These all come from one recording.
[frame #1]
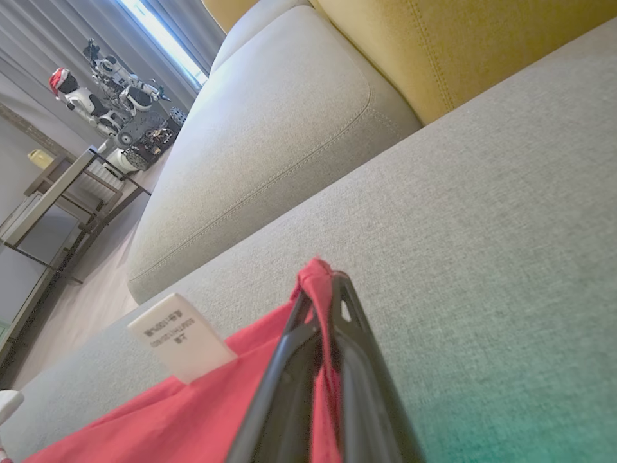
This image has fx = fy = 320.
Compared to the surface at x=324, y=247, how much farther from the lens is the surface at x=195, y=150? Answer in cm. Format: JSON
{"value_cm": 44.8}
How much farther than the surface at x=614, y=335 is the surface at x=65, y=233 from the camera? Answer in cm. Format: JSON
{"value_cm": 233.3}
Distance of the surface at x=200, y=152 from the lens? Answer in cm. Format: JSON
{"value_cm": 62.7}
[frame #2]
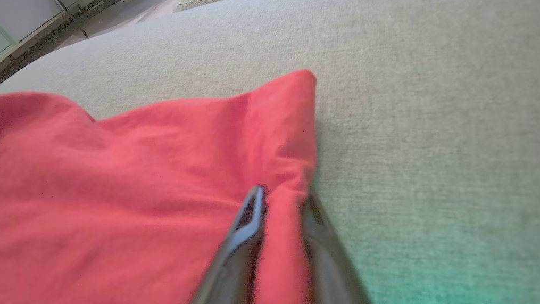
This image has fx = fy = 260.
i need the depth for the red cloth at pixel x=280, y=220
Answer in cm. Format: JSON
{"value_cm": 7.6}
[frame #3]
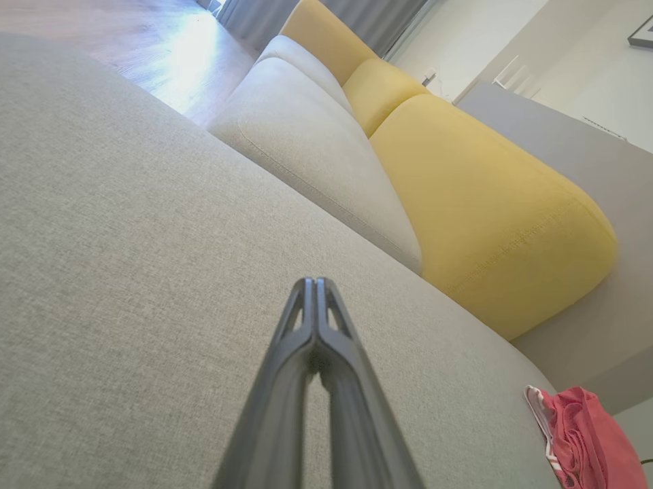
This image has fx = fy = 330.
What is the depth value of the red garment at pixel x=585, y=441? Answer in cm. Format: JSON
{"value_cm": 39.1}
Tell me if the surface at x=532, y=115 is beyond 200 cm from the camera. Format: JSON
{"value": false}
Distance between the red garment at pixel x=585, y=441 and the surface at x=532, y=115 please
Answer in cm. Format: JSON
{"value_cm": 130.5}
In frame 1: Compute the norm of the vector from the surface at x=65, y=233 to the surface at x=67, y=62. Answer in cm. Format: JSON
{"value_cm": 176.6}
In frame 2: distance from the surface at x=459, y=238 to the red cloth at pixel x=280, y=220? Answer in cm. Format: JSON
{"value_cm": 5.8}
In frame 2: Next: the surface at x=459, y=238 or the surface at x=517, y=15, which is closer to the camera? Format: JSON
{"value": "surface at x=459, y=238"}
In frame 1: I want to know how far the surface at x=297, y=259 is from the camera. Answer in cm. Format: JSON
{"value_cm": 22.1}
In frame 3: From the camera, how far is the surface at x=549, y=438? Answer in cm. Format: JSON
{"value_cm": 41.4}
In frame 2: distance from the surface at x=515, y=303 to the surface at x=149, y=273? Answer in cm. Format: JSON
{"value_cm": 10.9}
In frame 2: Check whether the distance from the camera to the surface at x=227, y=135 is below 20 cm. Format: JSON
{"value": true}
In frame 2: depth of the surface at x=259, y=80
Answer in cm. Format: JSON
{"value_cm": 16.1}
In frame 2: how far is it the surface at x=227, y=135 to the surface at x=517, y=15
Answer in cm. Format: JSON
{"value_cm": 16.6}
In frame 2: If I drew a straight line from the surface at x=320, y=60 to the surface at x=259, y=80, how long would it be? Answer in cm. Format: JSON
{"value_cm": 3.8}
